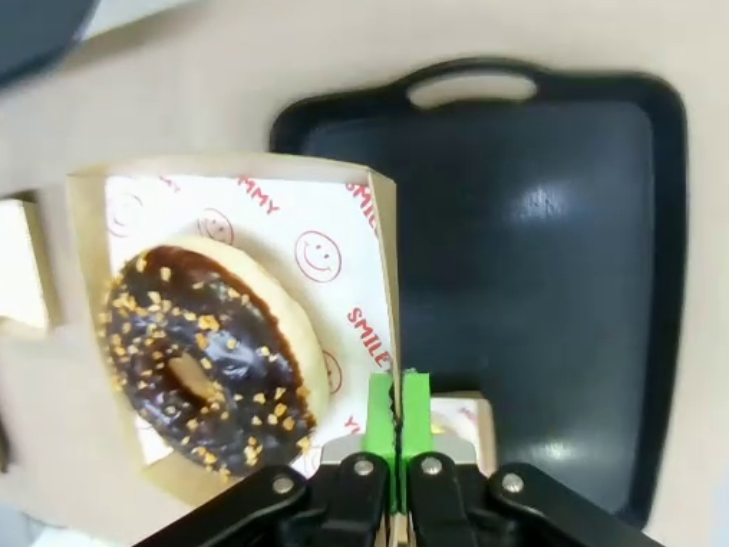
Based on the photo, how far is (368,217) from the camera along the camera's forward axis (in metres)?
0.147

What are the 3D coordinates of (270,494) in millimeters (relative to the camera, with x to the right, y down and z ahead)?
(-19, 43, 96)

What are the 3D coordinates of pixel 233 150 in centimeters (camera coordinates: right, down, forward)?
(-10.2, -9.5, 38.6)

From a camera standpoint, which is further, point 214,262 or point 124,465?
point 124,465

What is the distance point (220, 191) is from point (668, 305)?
0.315 metres

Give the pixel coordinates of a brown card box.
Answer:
[88, 254]

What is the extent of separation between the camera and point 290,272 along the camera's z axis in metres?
0.158

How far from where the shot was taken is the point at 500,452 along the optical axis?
402 mm

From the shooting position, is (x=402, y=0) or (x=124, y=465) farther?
(x=124, y=465)

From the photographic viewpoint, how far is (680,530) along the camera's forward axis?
0.395 meters

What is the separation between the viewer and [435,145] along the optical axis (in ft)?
1.146

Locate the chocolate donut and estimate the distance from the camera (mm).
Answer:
(208,358), 153 mm

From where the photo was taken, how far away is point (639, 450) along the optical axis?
0.371m

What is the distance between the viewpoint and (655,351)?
0.345m

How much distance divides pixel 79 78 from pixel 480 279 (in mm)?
388

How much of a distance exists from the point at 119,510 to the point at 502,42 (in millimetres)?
644

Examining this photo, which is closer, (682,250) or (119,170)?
(119,170)

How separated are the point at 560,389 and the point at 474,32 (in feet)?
0.891

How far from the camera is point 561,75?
0.977ft
